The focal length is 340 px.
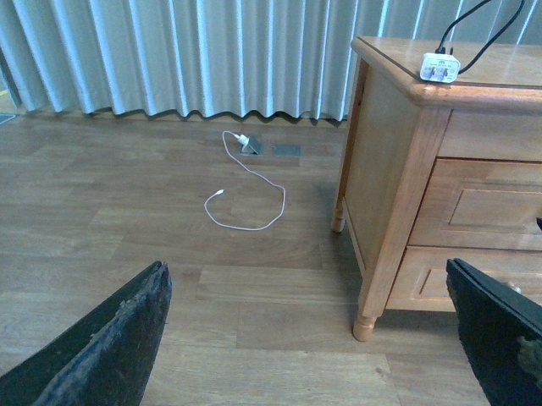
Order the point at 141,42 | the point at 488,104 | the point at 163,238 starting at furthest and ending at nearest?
the point at 141,42, the point at 163,238, the point at 488,104

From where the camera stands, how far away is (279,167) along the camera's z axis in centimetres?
136.4

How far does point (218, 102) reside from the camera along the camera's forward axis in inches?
70.78

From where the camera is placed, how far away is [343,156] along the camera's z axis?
0.852 metres

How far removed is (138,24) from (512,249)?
1.675 meters

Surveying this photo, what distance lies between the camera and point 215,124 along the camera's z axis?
1.777 m

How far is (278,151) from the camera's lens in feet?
4.918

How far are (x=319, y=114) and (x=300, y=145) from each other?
38.3cm

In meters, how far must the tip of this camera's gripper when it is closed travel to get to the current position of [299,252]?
0.828

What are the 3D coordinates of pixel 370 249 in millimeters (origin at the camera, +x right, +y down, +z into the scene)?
(179, 74, 606)

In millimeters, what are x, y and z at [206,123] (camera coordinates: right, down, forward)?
(-344, -454, 1799)

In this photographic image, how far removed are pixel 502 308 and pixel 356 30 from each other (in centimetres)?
180.0

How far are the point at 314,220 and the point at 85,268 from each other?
648mm

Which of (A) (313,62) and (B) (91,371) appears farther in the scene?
(A) (313,62)

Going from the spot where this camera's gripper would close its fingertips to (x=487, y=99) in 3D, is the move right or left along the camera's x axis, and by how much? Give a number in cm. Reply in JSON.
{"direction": "right", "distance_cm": 23.6}

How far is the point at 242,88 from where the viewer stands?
1.731 metres

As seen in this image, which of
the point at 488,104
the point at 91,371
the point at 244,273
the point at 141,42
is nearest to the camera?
the point at 91,371

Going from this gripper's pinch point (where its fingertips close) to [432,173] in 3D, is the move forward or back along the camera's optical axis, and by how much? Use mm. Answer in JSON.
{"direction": "forward", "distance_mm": 348}

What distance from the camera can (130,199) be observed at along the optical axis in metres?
1.134

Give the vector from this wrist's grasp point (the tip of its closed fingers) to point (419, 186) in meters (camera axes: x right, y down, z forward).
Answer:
(0.194, -0.051, 0.357)

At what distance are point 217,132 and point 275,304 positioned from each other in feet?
3.693

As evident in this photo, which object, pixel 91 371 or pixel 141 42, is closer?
pixel 91 371

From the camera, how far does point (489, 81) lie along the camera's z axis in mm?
390

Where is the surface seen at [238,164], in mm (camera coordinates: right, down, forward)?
(-132, -178, 1376)

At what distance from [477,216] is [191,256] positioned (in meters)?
0.667

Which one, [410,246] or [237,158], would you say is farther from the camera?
[237,158]

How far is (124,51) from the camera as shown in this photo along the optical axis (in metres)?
1.619
